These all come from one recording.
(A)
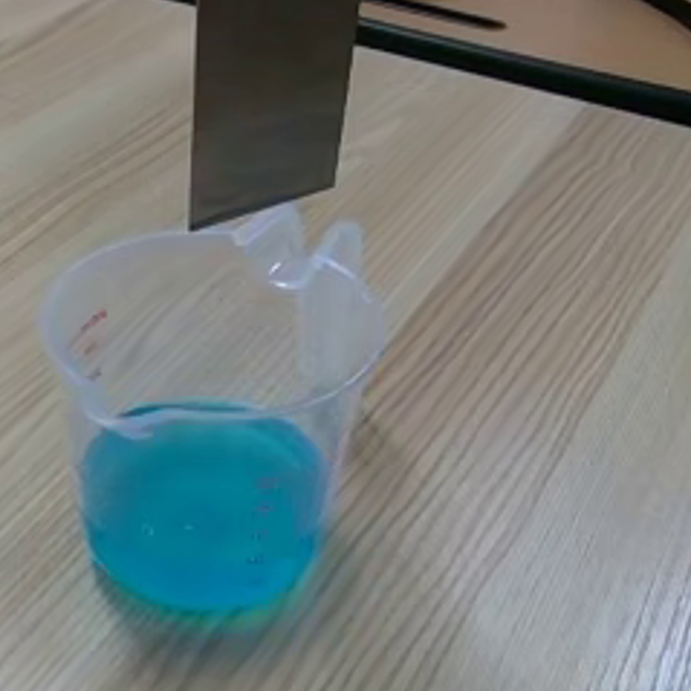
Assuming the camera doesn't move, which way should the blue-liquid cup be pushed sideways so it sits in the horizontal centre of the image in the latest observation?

right

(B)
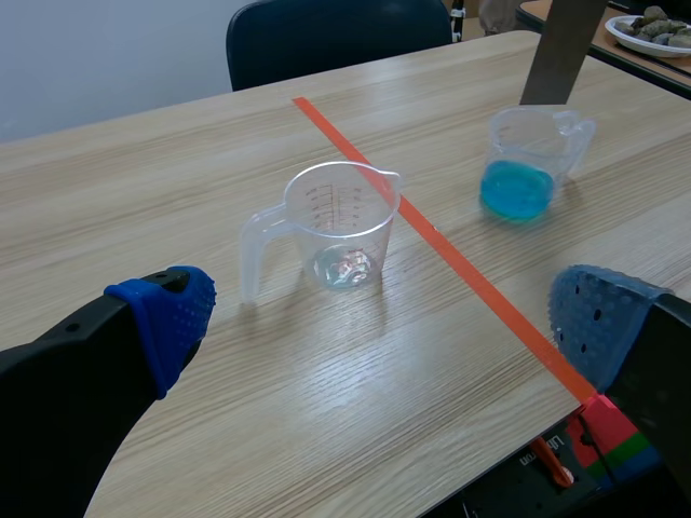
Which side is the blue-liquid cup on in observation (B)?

right

